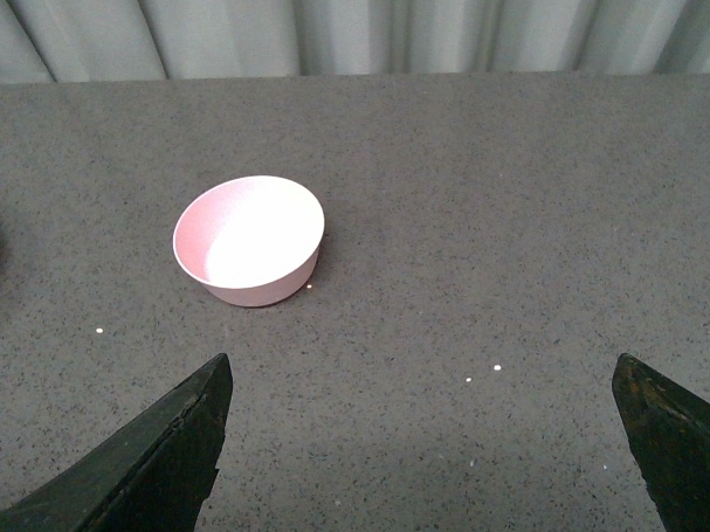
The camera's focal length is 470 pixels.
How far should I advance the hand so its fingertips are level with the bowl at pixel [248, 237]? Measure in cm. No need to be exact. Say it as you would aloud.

thirty centimetres

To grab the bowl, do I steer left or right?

left

